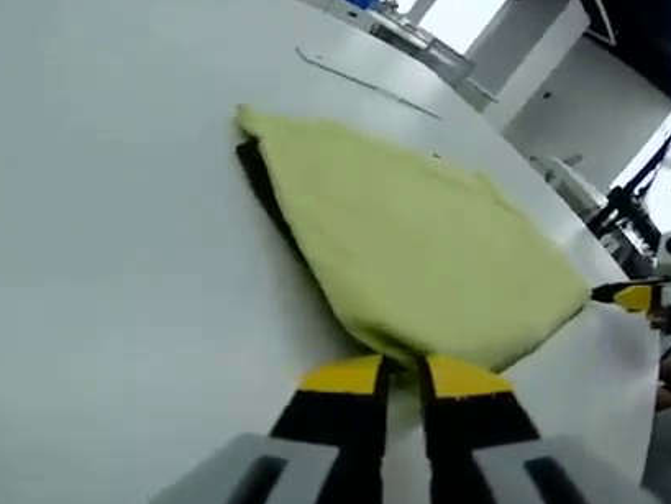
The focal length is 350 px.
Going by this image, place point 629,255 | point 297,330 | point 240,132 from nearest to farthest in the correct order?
point 297,330
point 240,132
point 629,255

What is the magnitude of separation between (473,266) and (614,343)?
269mm

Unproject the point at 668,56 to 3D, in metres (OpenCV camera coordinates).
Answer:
(4.175, -2.447, 2.306)

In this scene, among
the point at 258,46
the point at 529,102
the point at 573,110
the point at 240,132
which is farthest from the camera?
the point at 529,102

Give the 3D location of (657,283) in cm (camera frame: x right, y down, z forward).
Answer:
(37.0, 5.1, 27.5)

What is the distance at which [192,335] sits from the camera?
0.381ft

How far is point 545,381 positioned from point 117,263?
253 millimetres

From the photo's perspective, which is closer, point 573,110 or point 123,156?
point 123,156

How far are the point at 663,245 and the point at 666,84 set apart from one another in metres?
5.374

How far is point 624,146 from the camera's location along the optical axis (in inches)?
136.01

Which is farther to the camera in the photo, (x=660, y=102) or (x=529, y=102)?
(x=529, y=102)

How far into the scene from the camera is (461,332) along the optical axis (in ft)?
0.528

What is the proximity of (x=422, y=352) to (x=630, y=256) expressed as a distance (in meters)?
2.203

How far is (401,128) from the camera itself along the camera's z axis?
0.396 meters

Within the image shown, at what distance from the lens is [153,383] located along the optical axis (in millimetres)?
97

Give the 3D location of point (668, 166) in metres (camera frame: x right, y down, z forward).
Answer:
(0.945, -0.222, 0.626)

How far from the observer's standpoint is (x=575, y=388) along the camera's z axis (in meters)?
0.205

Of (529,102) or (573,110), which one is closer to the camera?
(573,110)

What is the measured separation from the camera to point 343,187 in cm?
20.2

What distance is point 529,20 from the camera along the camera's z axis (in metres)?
3.287

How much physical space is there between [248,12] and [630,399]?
0.719 m

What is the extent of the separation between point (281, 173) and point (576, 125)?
549.6cm

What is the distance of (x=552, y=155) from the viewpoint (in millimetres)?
4303
